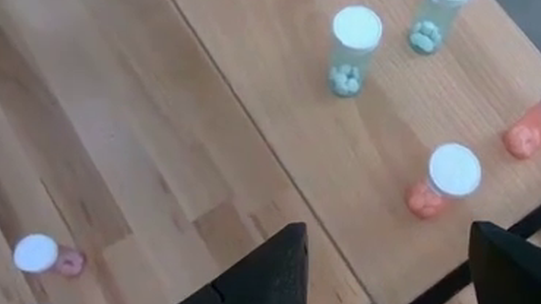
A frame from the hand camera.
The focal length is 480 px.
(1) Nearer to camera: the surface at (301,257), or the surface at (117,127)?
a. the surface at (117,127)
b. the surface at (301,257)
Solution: b.
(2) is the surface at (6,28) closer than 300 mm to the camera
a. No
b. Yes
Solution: a.
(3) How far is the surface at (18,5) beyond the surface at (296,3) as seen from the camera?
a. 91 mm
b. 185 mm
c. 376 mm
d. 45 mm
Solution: b.
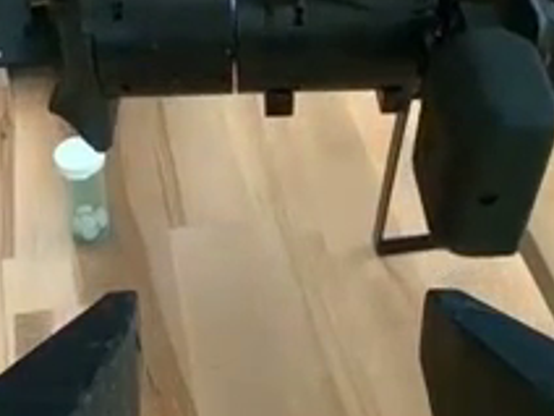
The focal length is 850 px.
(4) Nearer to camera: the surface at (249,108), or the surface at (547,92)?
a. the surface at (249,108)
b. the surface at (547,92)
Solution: b.
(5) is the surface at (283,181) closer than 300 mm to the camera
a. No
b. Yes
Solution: a.
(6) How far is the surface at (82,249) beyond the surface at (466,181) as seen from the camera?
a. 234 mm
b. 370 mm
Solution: a.
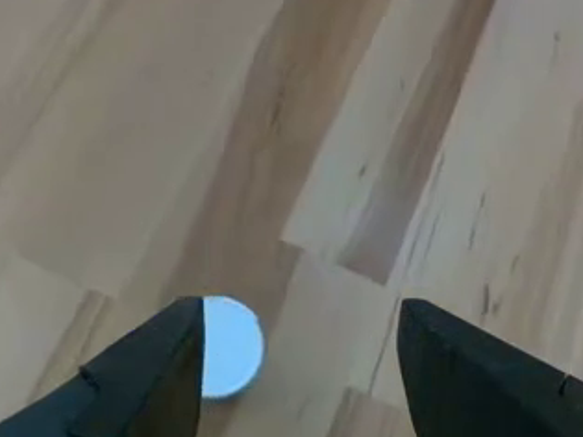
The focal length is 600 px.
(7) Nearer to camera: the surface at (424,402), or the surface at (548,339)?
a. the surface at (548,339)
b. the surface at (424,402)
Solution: b.
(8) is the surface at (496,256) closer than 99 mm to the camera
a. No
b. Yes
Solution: a.
